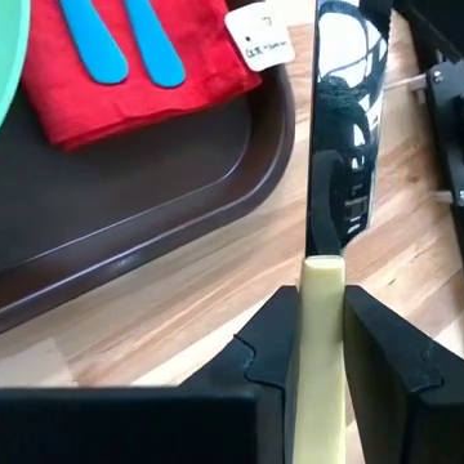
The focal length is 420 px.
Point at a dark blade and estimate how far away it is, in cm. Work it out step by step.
Pixel: (352, 25)
Edges: (311, 124), (378, 129)
Apparent size = sqrt((378 - 311)^2 + (129 - 124)^2) = 67 px
True size: about 1.7 cm
Distance from the camera = focal length * true size / apparent size = 420 * 1.7 / 67 = 10.7 cm
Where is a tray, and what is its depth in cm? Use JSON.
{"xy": [57, 218], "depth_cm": 20.1}
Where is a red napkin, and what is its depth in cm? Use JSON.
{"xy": [88, 111], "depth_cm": 19.6}
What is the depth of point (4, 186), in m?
0.19
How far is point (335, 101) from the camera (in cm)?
10.3
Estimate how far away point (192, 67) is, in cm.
23.1
